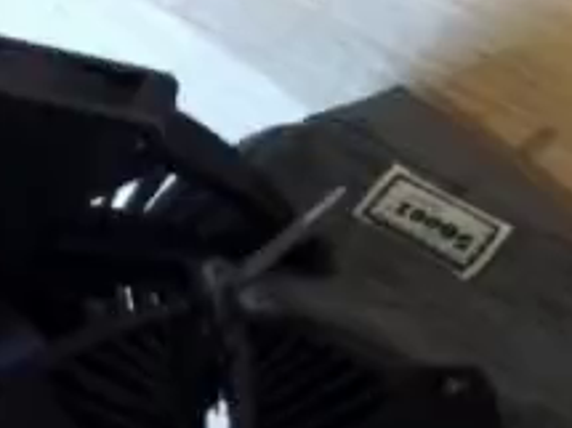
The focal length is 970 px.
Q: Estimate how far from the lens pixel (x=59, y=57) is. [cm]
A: about 22.0 cm
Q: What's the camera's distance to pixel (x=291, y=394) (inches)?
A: about 5.6 in
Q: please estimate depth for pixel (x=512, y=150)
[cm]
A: about 29.4 cm
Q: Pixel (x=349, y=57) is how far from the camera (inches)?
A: about 12.6 in
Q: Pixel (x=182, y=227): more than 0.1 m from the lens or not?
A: yep
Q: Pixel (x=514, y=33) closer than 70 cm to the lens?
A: yep
